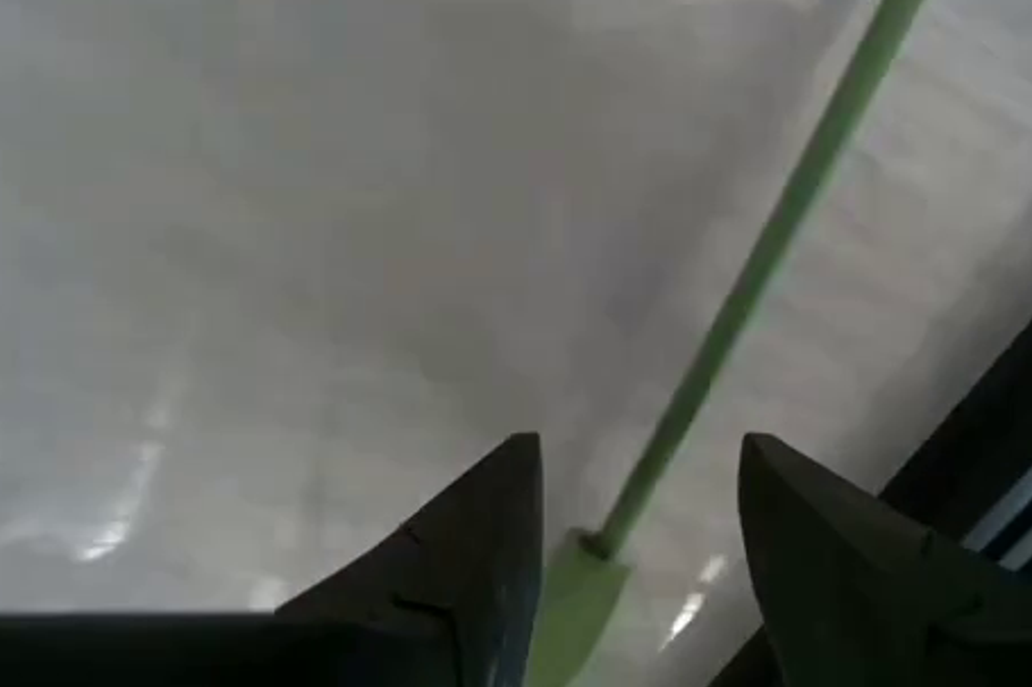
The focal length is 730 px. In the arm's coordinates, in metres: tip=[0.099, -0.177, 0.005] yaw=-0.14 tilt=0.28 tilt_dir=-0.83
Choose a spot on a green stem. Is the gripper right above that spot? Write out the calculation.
Green stem: pixel (770, 250)
Going straight down, the gripper lands at: (632, 438)
Error right in the image ≈ 0.019 m
Error up in the image ≈ 0.032 m
Image right, in the arm's axes = (cos(yaw), sin(yaw)) = (cos(-0.14), sin(-0.14)) = (0.990, -0.140)
Image up, in the arm's axes = (-sin(yaw), cos(yaw)) = (0.140, 0.990)
Move = error right * image right + error up * image up = 0.019 * (0.990, -0.140) + 0.032 * (0.140, 0.990) = (0.023, 0.029) m
Goal = tip + move = (0.099, -0.177) + (0.023, 0.029) = (0.122, -0.148) m
Length of the move = sqrt(0.023^2 + 0.029^2) = 0.037 m
Lined up (within 0.02 m)? 0.037 >= 0.02, so no
